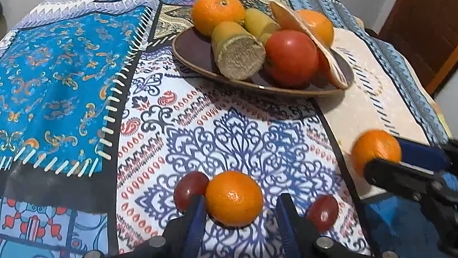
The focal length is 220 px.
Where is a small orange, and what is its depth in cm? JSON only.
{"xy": [234, 198], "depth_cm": 11.8}
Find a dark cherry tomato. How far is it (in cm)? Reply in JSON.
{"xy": [194, 183], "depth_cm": 12.8}
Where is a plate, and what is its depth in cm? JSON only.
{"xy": [192, 48], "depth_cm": 20.7}
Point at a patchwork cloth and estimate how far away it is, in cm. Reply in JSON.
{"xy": [78, 127], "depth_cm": 14.7}
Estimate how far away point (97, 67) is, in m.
0.18
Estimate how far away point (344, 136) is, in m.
0.18
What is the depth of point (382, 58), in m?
0.30
